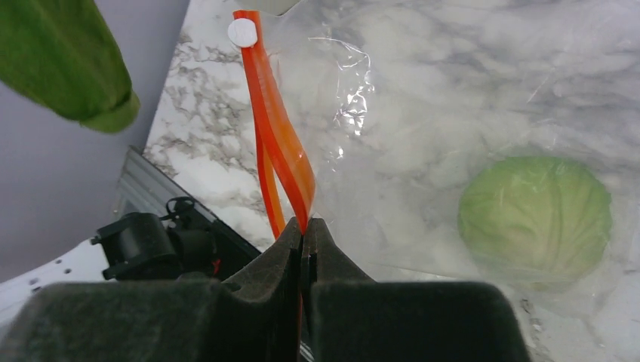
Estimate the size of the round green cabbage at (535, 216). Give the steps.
Actual size ~ 11.3 cm
Edge pixels: (524, 285), (545, 156)
Size in the image = sqrt((545 - 524)**2 + (285 - 156)**2) = 131 px
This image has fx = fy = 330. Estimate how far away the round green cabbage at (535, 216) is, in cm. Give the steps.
Distance from the camera = focal length * actual size / size in the image = 330 * 11.3 / 131 = 28.5 cm
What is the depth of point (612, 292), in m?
0.254
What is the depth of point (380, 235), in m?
0.358
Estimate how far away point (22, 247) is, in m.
0.569
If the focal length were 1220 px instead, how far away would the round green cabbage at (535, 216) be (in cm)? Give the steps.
Distance from the camera = focal length * actual size / size in the image = 1220 * 11.3 / 131 = 105.2 cm
